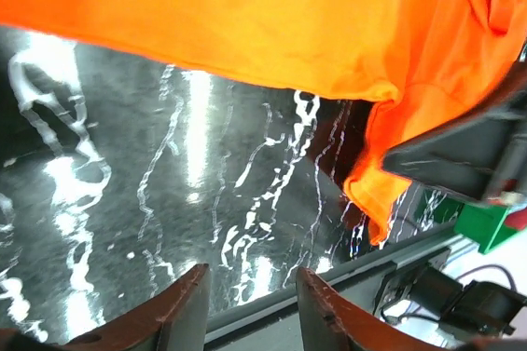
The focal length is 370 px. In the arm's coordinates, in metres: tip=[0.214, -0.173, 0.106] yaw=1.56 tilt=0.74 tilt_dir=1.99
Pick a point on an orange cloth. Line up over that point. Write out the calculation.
Orange cloth: at (421, 58)
Going straight down, the gripper lands at: (149, 188)
Error right in the image ≈ 0.253 m
Error up in the image ≈ 0.051 m
Image right, in the arm's axes = (cos(yaw), sin(yaw)) = (cos(1.56), sin(1.56)) = (0.011, 1.000)
Image up, in the arm's axes = (-sin(yaw), cos(yaw)) = (-1.000, 0.011)
Move = error right * image right + error up * image up = 0.253 * (0.011, 1.000) + 0.051 * (-1.000, 0.011) = (-0.048, 0.254) m
Target = tip + move = (0.214, -0.173) + (-0.048, 0.254) = (0.166, 0.081) m
Length of the move = sqrt((-0.048)^2 + 0.254^2) = 0.258 m
Already lined up (within 0.02 m)? 0.258 >= 0.02, so no
